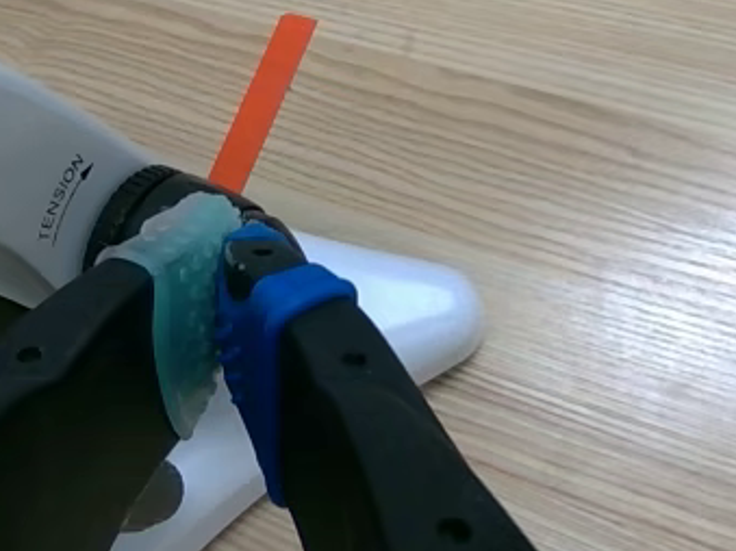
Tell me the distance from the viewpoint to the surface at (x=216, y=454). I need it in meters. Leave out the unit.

0.32

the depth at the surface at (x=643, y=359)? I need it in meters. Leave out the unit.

0.35

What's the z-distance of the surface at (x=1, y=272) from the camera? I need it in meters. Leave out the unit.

0.22

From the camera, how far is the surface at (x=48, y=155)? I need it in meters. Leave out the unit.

0.21

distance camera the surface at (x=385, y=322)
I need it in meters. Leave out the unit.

0.32

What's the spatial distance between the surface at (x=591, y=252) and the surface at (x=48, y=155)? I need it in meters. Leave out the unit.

0.24

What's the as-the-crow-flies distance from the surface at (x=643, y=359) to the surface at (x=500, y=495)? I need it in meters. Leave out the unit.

0.08

